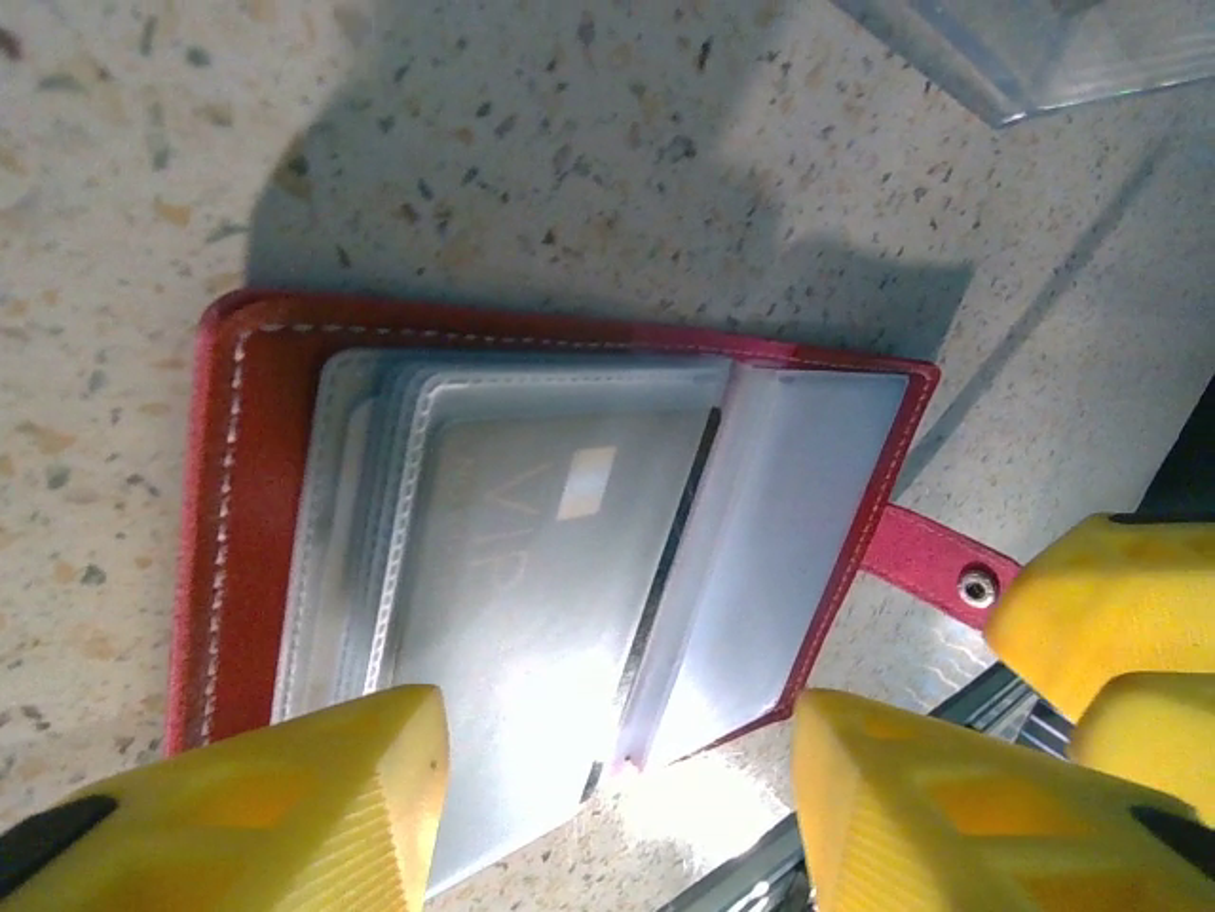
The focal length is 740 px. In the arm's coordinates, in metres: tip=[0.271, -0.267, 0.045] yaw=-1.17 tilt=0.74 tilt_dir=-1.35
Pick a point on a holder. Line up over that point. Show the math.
Holder: pixel (238, 494)
Spot straight below the gripper: (519, 631)
Error right in the image ≈ -0.028 m
Error up in the image ≈ 0.035 m
Image right, in the arm's axes = (cos(yaw), sin(yaw)) = (cos(-1.17), sin(-1.17)) = (0.390, -0.921)
Image up, in the arm's axes = (-sin(yaw), cos(yaw)) = (0.921, 0.390)
Move = error right · image right + error up · image up = -0.028 · (0.390, -0.921) + 0.035 · (0.921, 0.390) = (0.021, 0.039) m
Goal = tip + move = (0.271, -0.267) + (0.021, 0.039) = (0.292, -0.228) m
Length of the move = √(0.021² + 0.039²) = 0.044 m
Lined up before the move (within 0.02 m)? 0.044 ≥ 0.02, so no
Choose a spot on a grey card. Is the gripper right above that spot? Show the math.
Grey card: pixel (523, 572)
Spot straight below the gripper: (519, 631)
Error right in the image ≈ 0.002 m
Error up in the image ≈ 0.011 m
Image right, in the arm's axes = (cos(yaw), sin(yaw)) = (cos(-1.17), sin(-1.17)) = (0.390, -0.921)
Image up, in the arm's axes = (-sin(yaw), cos(yaw)) = (0.921, 0.390)
Move = error right · image right + error up · image up = 0.002 · (0.390, -0.921) + 0.011 · (0.921, 0.390) = (0.011, 0.002) m
Goal = tip + move = (0.271, -0.267) + (0.011, 0.002) = (0.282, -0.265) m
Length of the move = √(0.011² + 0.002²) = 0.011 m
Lined up (within 0.02 m)? 0.011 < 0.02, so yes
